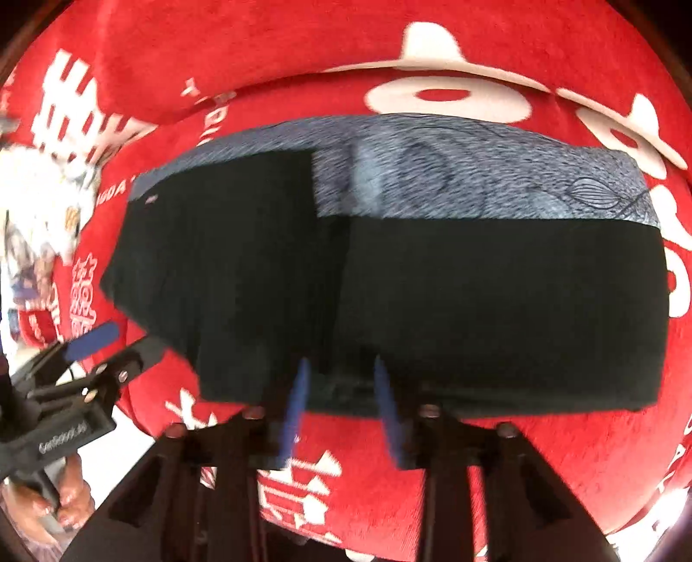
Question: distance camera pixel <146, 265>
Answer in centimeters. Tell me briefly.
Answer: Maybe 21.7 centimeters.

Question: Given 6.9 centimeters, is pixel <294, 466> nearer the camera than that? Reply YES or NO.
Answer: NO

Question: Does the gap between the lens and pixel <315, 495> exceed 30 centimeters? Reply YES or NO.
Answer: NO

